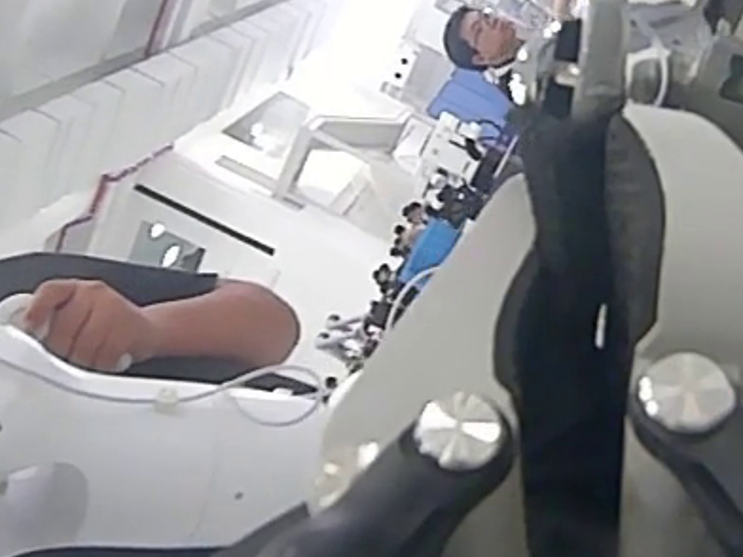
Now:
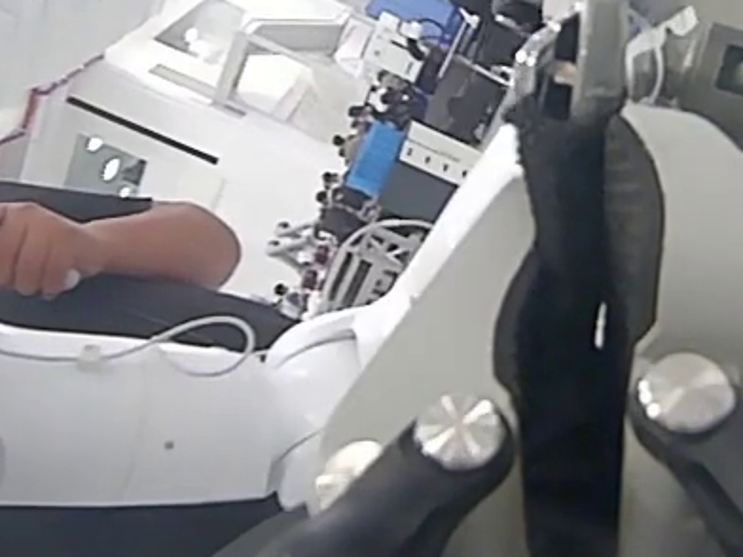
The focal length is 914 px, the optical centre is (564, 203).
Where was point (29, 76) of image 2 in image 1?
[101, 163]
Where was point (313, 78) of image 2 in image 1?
[372, 174]
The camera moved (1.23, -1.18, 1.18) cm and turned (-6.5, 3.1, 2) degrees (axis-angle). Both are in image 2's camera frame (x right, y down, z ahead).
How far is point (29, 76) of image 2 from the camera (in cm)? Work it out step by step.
Same point in image 1: (101, 163)
Lens distortion: too large to triangulate
Estimated depth ~ 566.2 cm
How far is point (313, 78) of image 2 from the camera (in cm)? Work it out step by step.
Same point in image 1: (372, 174)
Lens distortion: small
Without the rotation = (372, 174) rotated by (6.5, -3.1, -2) degrees = (315, 76)
Disparity in x = 315 - 313 = 2 px, too small to triangulate
Estimated depth ~ 590.3 cm
